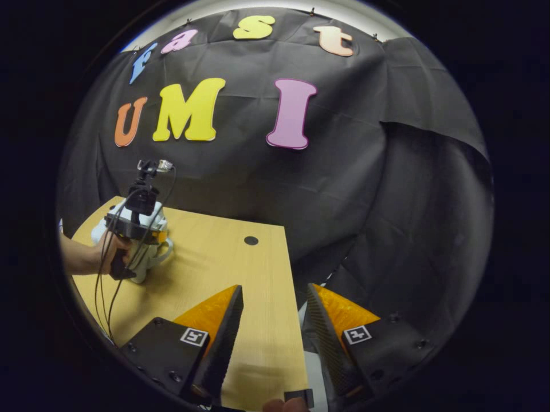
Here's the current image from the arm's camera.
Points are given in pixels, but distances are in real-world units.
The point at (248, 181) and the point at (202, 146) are 25.7 centimetres apart.
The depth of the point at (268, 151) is 72.8 centimetres.
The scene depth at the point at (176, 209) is 75.9 centimetres.
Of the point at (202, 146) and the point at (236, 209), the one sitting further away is the point at (236, 209).
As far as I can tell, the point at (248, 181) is 77.0 centimetres from the camera.
